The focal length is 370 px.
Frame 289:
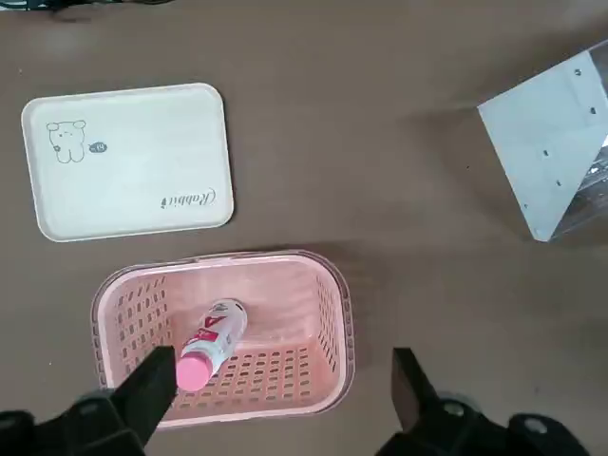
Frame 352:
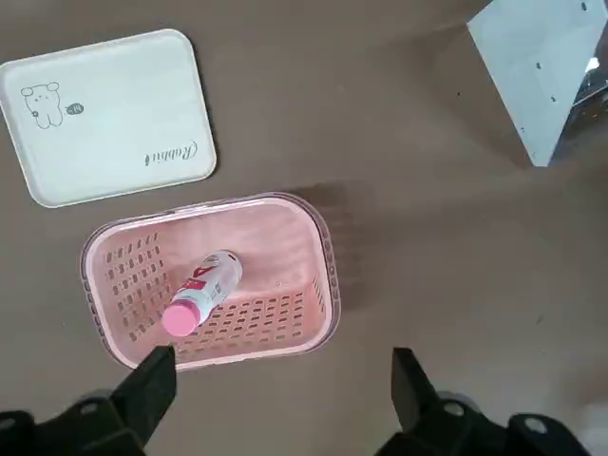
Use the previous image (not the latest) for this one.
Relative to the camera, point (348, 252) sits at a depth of 59cm.
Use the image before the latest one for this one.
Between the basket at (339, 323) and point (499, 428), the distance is 33cm.
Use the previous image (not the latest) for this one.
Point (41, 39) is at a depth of 56cm.
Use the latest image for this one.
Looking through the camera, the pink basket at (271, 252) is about 60cm away.
